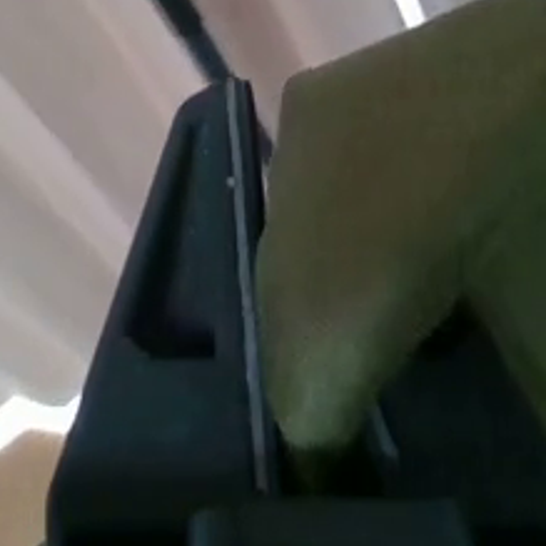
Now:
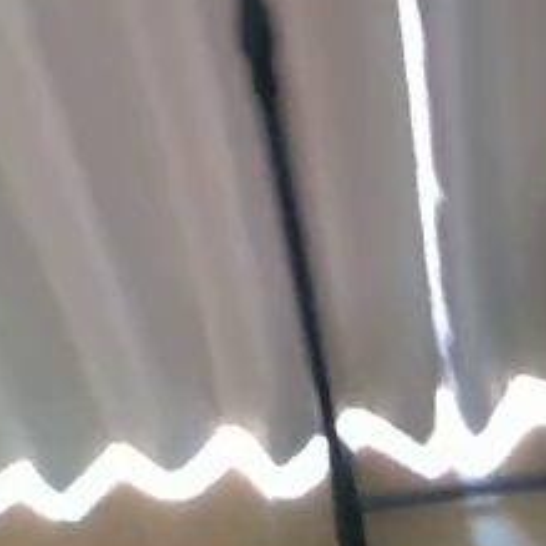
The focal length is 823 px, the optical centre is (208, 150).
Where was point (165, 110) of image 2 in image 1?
[116, 35]
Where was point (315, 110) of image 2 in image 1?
out of view
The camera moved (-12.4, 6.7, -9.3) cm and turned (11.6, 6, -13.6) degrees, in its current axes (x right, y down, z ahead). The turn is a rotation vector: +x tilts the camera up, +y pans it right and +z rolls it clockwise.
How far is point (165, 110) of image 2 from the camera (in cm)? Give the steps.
In image 1: (116, 35)
Lens distortion: small
Without the rotation = (116, 35) rotated by (-11.6, -6, 13.6) degrees = (40, 172)
Shift in x = 40 - 165 = -125 px
Pixels from centre = 40 - 208 = -168 px
Depth = (focal length * move right - pixels from centre * move ahead) / shift = (823 * (-12.4) - (-168) * (-9.3)) / (-125) = (-10205.2 - 1562.4) / (-125) = -11767.6 / (-125) = 94.1 cm
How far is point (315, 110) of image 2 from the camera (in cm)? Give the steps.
In image 1: out of view, so can't triangulate
Depth by eye ≈ 93.3 cm
